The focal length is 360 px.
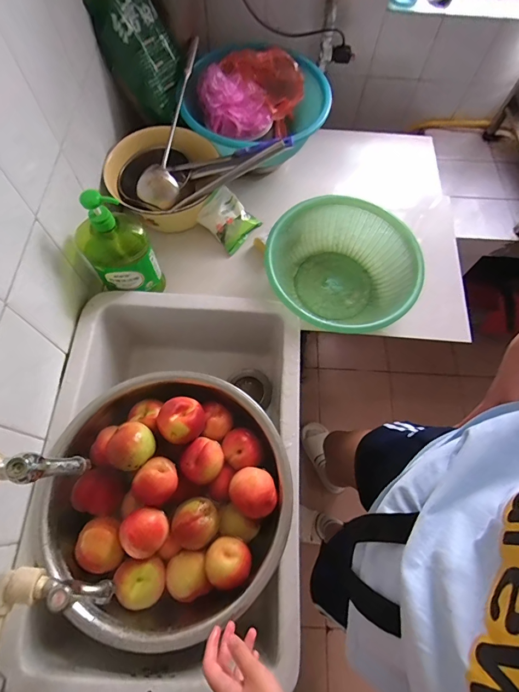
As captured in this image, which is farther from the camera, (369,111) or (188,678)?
(369,111)

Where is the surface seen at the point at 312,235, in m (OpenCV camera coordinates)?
(0.117, -0.245, 0.801)

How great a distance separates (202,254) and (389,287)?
41.6cm

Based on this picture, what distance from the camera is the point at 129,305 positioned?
68.4cm

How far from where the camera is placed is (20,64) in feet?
1.623

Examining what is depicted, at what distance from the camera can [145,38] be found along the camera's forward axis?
73.5cm

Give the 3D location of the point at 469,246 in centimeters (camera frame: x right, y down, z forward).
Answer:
(56.0, -26.5, 96.5)

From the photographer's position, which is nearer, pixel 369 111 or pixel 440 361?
pixel 369 111

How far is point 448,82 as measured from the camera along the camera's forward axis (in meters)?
1.006

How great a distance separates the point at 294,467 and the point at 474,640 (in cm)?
36.0

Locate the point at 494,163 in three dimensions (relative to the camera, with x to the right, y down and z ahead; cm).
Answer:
(67.5, -52.3, 104.0)

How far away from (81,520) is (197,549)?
0.669ft

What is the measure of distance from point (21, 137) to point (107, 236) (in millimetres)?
169

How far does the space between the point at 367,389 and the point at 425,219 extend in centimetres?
70.8

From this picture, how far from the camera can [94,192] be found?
54.4cm

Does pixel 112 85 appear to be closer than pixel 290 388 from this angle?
No

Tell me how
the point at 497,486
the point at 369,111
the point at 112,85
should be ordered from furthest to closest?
1. the point at 369,111
2. the point at 112,85
3. the point at 497,486

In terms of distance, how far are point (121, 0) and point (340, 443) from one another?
1.021 meters

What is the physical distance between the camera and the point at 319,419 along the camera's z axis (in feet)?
4.659

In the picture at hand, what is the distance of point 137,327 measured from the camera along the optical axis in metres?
0.741

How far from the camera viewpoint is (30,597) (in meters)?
0.421

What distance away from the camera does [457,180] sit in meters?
1.002

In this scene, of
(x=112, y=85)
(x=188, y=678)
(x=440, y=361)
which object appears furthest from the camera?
(x=440, y=361)
